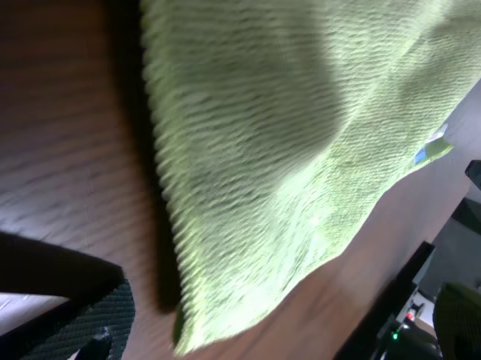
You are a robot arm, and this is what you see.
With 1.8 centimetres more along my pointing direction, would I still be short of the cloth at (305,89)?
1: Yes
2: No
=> 1
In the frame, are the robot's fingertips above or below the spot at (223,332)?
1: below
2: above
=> 2
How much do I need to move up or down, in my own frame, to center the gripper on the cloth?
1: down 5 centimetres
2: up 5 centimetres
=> 2
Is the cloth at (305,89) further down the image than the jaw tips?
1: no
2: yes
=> 1
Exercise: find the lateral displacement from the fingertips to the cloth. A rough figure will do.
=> right 1 centimetre
